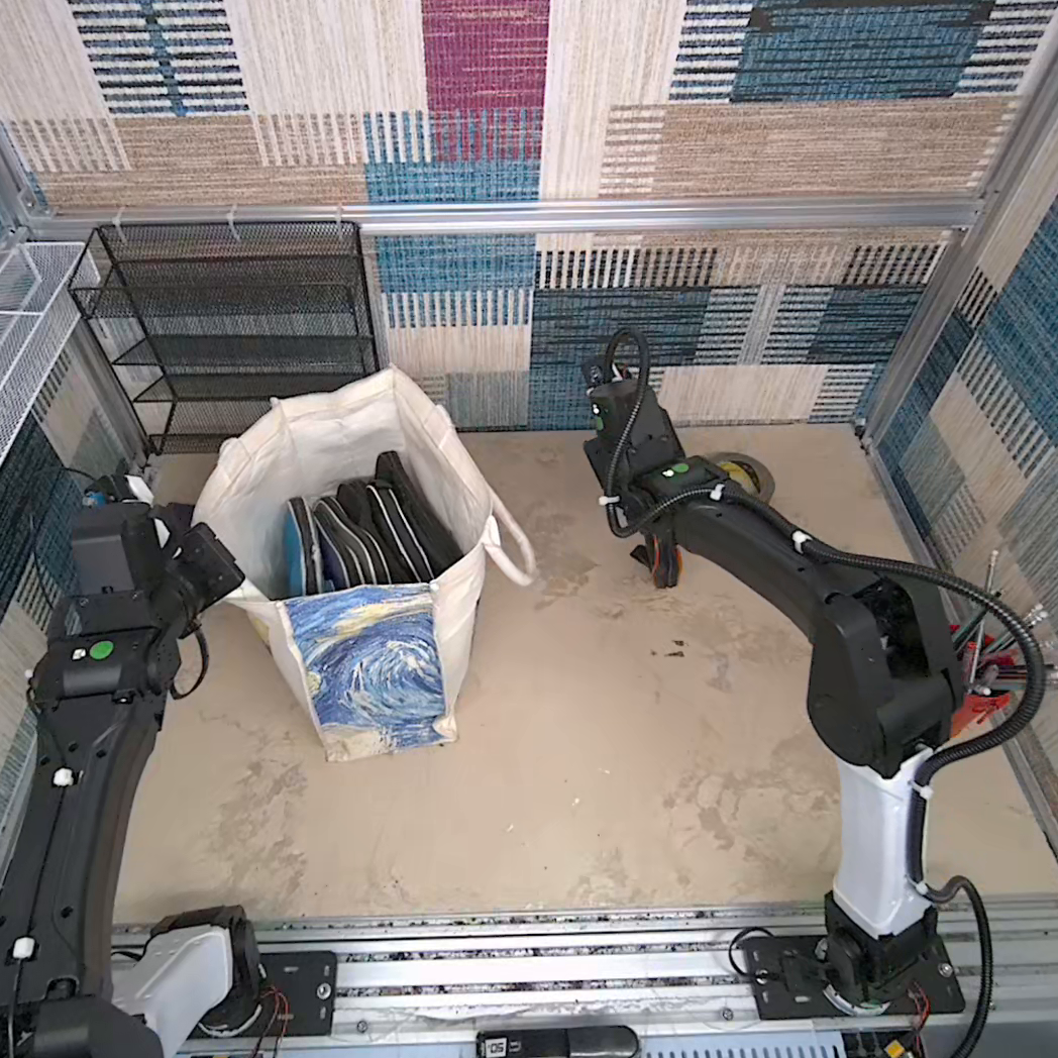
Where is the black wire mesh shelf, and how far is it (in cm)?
(203, 323), 110.2 cm
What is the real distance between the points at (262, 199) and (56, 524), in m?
0.515
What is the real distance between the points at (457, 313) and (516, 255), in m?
0.124
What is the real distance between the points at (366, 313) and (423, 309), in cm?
9.2
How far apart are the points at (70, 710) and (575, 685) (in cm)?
60.1
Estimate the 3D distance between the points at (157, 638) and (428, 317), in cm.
68.1
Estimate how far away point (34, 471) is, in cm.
98.6
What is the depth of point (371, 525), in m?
0.909
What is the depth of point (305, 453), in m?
0.943
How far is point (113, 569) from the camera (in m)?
0.557
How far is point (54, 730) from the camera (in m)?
0.492
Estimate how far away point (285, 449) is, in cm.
90.9
